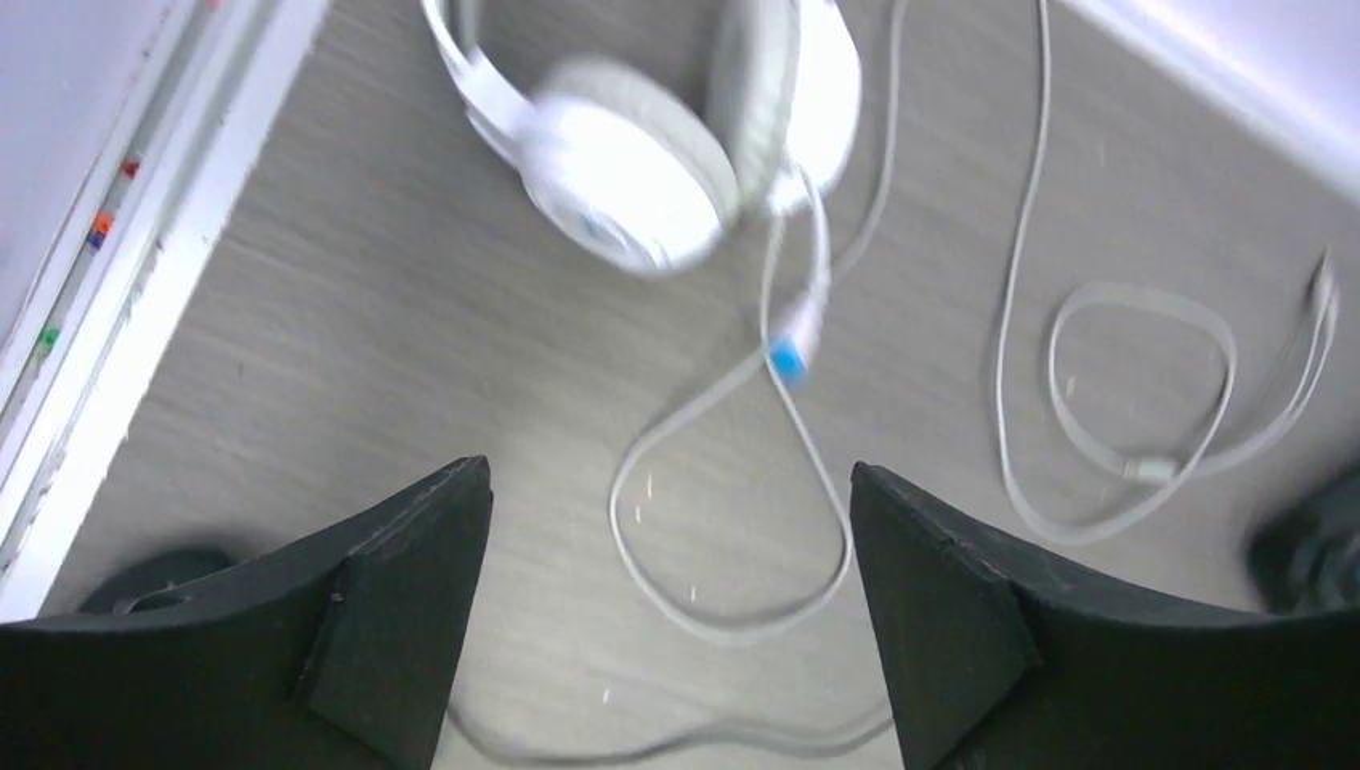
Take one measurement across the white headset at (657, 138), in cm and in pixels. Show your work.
True size: about 16.8 cm
Opposite edges: (483, 138), (852, 138)
Size in the image = 852 - 483 = 369 px
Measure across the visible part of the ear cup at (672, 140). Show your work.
True size: about 8.7 cm
Opposite edges: (560, 64), (736, 184)
Size in the image = sqrt((736 - 560)^2 + (184 - 64)^2) = 213 px
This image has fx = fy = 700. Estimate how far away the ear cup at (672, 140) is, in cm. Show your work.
Distance = focal length * true size / size in the image = 700 * 8.7 / 213 = 28.6 cm
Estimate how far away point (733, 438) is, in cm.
38.6
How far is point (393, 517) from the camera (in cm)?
10.4
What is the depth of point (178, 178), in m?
0.33
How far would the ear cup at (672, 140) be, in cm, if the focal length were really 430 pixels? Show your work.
Distance = focal length * true size / size in the image = 430 * 8.7 / 213 = 17.6 cm
